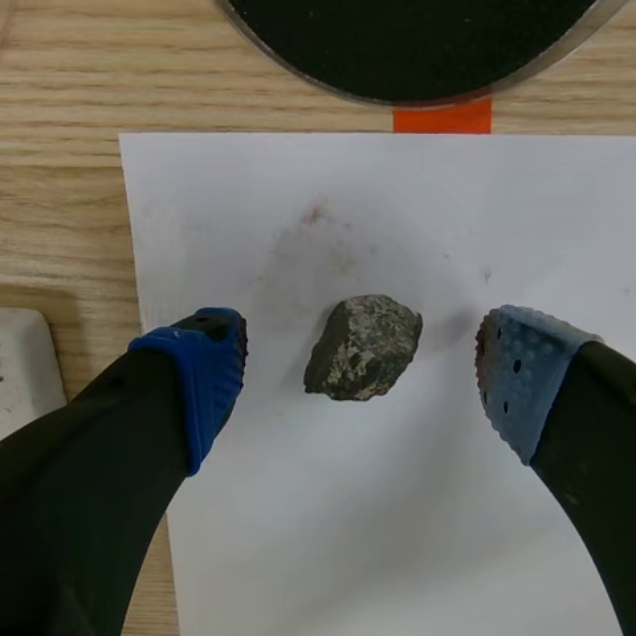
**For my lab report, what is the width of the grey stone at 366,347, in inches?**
0.7 inches

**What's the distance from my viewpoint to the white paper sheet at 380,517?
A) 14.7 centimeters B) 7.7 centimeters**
A)

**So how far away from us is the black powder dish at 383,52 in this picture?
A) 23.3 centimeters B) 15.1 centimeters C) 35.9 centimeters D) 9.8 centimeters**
D)

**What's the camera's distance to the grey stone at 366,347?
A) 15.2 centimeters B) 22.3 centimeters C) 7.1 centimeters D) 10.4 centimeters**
D)

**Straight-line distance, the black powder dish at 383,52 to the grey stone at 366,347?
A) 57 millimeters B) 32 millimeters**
A)

